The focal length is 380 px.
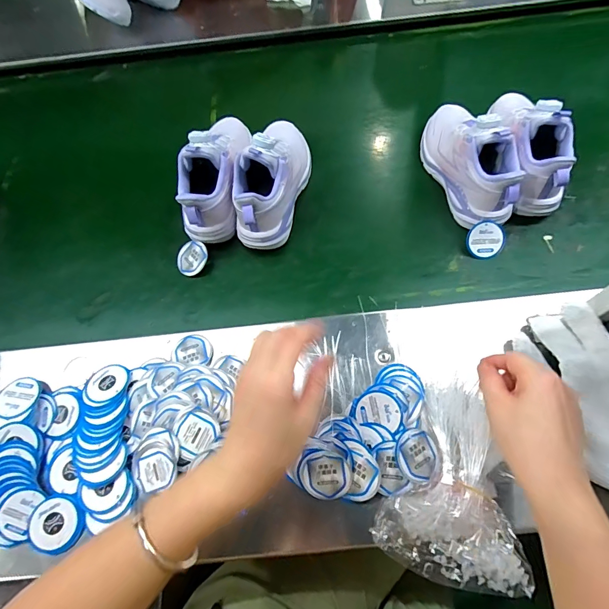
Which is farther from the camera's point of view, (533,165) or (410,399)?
(533,165)

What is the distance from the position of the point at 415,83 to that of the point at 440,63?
57mm

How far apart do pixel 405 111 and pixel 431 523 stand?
0.588 metres

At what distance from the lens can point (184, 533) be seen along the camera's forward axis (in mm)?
273

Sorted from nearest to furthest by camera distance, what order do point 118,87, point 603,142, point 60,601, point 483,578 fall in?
point 60,601, point 483,578, point 603,142, point 118,87

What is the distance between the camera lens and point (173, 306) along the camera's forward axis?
0.493m

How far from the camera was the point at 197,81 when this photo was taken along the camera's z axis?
0.685 m

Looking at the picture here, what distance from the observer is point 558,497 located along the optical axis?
9.99 inches

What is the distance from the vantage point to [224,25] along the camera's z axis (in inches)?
26.93

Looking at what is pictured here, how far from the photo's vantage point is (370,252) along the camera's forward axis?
52.2cm

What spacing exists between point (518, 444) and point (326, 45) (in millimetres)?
751

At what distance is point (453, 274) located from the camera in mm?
497

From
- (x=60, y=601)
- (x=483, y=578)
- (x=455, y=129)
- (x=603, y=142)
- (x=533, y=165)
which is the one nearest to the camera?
(x=60, y=601)

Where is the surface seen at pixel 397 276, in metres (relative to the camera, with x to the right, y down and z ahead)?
(0.125, -0.038, 0.504)

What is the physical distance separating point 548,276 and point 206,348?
1.427 ft

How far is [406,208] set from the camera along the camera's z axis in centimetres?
54.6

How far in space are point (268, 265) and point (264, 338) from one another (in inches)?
8.75

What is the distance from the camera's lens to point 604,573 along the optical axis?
0.233 metres

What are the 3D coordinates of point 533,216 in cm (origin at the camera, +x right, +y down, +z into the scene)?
(31.1, -12.0, 51.2)

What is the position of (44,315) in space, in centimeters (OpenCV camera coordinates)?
(-34.7, 1.5, 50.3)

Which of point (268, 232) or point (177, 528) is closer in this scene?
point (177, 528)

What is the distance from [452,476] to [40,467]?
416 millimetres

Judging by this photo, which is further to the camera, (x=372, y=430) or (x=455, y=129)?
(x=455, y=129)
